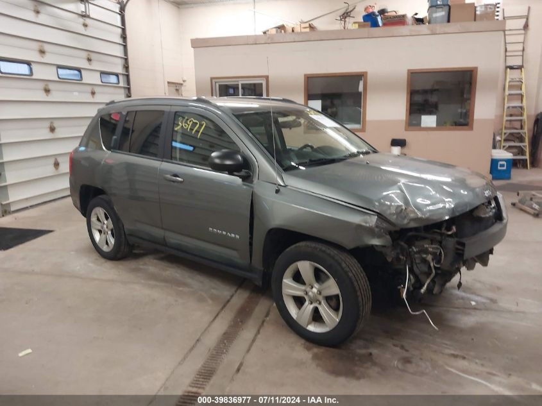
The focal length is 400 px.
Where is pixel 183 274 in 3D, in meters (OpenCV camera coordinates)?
(-0.89, 0.73, 4.13)

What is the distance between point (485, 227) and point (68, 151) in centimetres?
798

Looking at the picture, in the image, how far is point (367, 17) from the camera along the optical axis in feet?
27.8

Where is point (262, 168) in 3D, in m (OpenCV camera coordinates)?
(-0.07, -0.26, 2.99)

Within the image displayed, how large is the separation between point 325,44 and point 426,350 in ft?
23.0

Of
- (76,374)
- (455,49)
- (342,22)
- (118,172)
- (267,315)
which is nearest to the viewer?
(76,374)

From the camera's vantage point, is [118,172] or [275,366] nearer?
[275,366]

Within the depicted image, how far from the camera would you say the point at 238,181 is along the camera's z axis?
3086 mm

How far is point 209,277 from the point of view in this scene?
13.3 feet

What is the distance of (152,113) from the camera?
382 cm

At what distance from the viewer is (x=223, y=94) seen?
921 centimetres

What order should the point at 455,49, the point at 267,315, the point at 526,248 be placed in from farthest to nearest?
the point at 455,49 > the point at 526,248 > the point at 267,315

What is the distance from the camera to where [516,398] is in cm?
234

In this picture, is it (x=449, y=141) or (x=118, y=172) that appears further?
(x=449, y=141)

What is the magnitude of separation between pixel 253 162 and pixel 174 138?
0.95 m

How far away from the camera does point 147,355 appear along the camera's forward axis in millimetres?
2807

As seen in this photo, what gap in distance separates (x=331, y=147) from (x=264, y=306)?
1.52 m

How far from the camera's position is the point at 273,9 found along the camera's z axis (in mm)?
12516

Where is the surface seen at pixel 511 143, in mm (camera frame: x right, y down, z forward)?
(6417, -1591, 10781)

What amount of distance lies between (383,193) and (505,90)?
33.9 ft

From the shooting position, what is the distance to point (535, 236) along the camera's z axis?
5.13 m

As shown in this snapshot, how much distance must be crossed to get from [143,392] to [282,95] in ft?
24.2

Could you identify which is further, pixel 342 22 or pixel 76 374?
pixel 342 22
